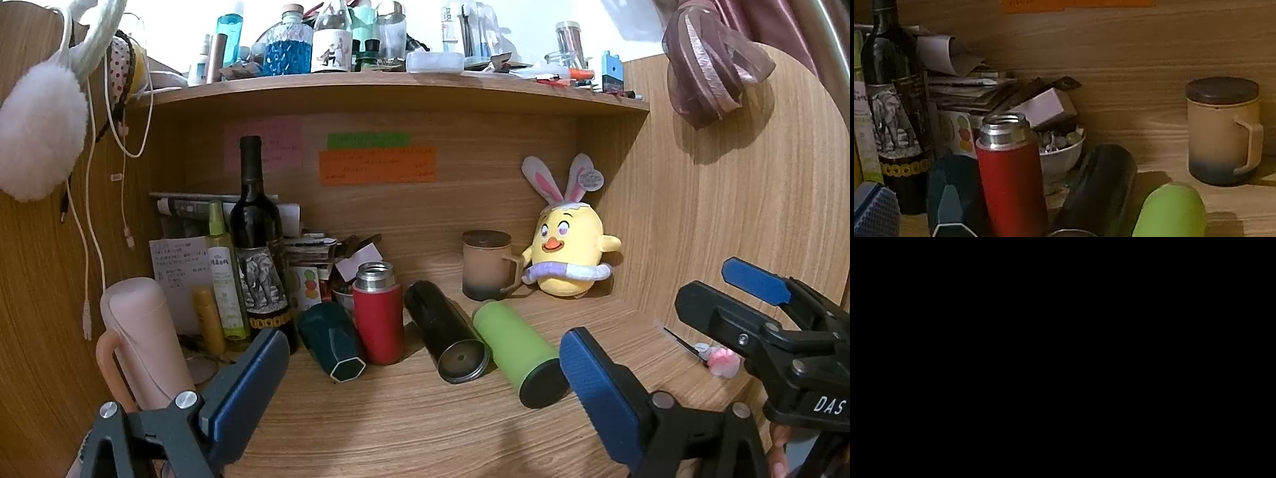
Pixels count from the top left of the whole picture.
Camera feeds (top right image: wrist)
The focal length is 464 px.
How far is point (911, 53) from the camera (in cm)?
49.0
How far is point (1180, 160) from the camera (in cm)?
60.1
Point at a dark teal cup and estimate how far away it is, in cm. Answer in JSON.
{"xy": [951, 210], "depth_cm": 41.5}
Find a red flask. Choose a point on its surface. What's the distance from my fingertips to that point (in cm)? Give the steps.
Where the fingertips would meet: pixel (1094, 185), depth ≈ 12.9 cm
Red flask: pixel (1012, 178), depth ≈ 41.9 cm
Ahead = object depth - fingertip depth = 41.9 - 12.9 = 29.0 cm
Right of the fingertips ≈ -7.4 cm
Down from the fingertips ≈ 7.6 cm
Straight-line distance = √(ahead² + right² + down²) = √(29.0² + (-7.4)² + 7.6²) = 30.9 cm
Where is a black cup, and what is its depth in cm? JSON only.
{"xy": [1092, 223], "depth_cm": 36.9}
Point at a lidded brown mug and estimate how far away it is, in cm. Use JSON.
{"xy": [1223, 130], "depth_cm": 50.3}
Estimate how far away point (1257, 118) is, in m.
0.510
